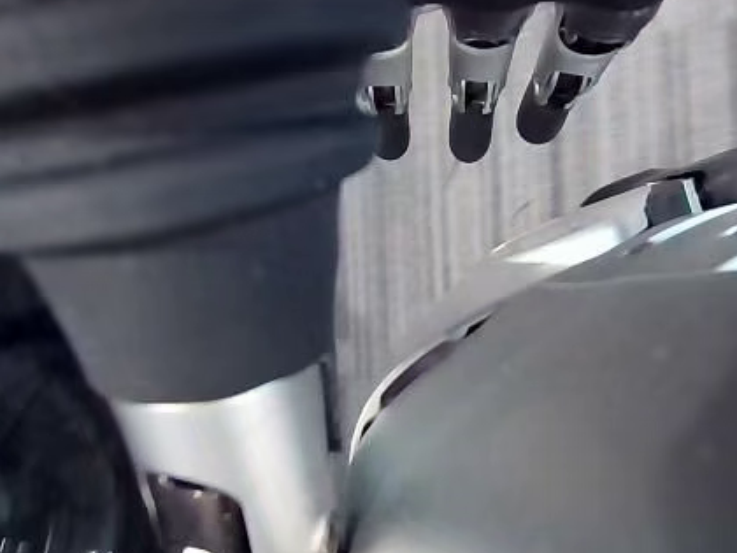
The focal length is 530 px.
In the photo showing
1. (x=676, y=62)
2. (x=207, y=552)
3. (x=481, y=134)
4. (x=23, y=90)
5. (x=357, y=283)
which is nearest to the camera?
(x=23, y=90)

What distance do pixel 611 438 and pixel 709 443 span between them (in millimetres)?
13

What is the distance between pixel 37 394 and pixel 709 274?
0.48 meters

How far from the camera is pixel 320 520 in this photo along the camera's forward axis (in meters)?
0.07

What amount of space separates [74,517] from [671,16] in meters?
0.73

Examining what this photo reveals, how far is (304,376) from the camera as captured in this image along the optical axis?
6.3 cm

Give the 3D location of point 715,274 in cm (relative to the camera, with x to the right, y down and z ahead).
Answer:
(7.2, 0.0, 10.7)

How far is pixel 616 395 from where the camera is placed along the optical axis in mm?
85

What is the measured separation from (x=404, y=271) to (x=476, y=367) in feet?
1.85

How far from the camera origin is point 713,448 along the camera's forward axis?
0.07 metres

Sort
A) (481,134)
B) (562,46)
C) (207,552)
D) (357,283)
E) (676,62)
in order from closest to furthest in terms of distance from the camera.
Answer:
1. (207,552)
2. (562,46)
3. (481,134)
4. (676,62)
5. (357,283)

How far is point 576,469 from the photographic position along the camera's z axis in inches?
3.00

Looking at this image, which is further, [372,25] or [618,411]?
[618,411]

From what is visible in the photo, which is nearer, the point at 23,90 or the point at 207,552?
the point at 23,90

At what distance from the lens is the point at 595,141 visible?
56.5 cm

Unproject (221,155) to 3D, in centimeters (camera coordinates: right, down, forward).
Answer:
(-1.3, -1.1, 5.0)

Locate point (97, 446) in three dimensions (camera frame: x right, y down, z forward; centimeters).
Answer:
(-23.1, 14.5, 46.6)

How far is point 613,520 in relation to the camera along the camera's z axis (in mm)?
68

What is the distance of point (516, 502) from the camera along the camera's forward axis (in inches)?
2.94

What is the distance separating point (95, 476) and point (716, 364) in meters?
0.51

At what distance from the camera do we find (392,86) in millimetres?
156

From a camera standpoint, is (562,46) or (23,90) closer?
(23,90)
